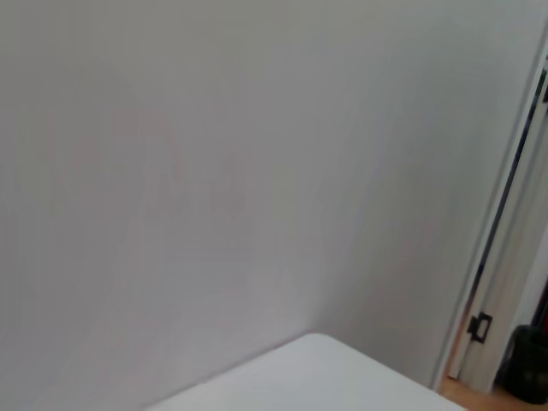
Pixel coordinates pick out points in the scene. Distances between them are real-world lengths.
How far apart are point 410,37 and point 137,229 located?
1.522ft

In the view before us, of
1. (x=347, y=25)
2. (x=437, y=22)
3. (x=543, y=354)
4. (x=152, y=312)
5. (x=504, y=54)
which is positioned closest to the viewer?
(x=152, y=312)

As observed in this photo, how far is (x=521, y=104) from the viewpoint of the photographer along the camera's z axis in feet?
3.72

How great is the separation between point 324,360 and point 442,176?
1.426 feet

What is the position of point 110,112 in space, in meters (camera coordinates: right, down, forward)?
(-0.116, -0.070, 0.383)

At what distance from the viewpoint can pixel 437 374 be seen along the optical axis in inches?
49.29

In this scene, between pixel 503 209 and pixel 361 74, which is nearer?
pixel 361 74

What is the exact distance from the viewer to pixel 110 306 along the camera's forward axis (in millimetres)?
434

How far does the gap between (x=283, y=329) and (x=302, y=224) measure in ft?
0.46

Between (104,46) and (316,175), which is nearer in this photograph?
(104,46)

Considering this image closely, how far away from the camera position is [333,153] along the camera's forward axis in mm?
634

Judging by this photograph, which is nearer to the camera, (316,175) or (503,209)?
(316,175)

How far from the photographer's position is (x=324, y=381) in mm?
610

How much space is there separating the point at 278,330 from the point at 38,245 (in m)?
0.36

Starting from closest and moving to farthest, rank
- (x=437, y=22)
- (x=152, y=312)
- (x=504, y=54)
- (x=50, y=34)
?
1. (x=50, y=34)
2. (x=152, y=312)
3. (x=437, y=22)
4. (x=504, y=54)

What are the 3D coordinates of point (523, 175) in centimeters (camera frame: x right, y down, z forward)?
(74.3, -9.5, 153.4)

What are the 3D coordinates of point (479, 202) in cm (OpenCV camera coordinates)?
(45.2, -1.1, 112.5)

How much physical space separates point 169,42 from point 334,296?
17.96 inches

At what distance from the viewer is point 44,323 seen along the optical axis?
39.0 centimetres

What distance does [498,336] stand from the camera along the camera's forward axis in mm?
1620

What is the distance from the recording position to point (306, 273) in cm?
66.6

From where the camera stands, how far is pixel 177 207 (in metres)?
0.46

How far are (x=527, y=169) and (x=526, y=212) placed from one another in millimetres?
125
